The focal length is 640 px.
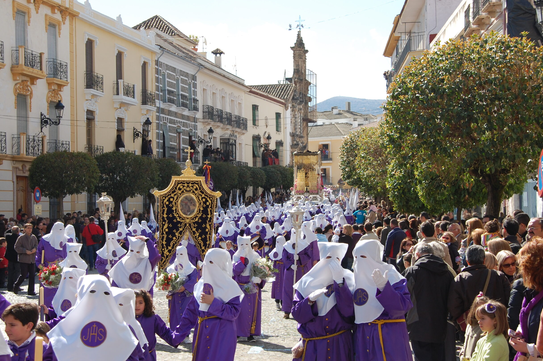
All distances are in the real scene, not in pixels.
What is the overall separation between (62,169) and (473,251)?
17369 millimetres

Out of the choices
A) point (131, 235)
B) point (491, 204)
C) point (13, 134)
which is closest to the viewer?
point (491, 204)

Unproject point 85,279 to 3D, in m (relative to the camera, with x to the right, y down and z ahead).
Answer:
(-1.35, 0.72, 4.63)

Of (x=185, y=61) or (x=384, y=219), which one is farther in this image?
(x=185, y=61)

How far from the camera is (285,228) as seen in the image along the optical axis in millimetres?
17033

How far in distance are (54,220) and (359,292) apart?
20094 millimetres

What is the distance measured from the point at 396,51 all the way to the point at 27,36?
2571 cm

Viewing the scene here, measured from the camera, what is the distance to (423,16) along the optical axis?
33743 millimetres

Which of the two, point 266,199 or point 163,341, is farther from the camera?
point 266,199

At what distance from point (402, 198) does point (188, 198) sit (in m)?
7.25

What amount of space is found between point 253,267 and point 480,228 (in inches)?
135

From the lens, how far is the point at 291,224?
16969 mm

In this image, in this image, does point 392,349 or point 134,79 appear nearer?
point 392,349

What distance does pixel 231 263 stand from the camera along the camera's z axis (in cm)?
672

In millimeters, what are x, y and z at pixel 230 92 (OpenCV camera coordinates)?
(-2955, -6362, 45908)

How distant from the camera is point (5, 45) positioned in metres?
22.0

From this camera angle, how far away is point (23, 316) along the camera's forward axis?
15.6 feet

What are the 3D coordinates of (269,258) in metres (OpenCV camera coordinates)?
(-0.04, 1.41, 11.39)

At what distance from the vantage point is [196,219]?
15.1m

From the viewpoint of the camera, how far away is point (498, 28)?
64.1ft

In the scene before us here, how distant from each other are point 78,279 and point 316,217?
515 inches

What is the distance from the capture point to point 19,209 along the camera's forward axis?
21.2 metres

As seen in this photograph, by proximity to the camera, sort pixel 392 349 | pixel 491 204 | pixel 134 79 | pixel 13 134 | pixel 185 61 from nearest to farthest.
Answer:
pixel 392 349 < pixel 491 204 < pixel 13 134 < pixel 134 79 < pixel 185 61
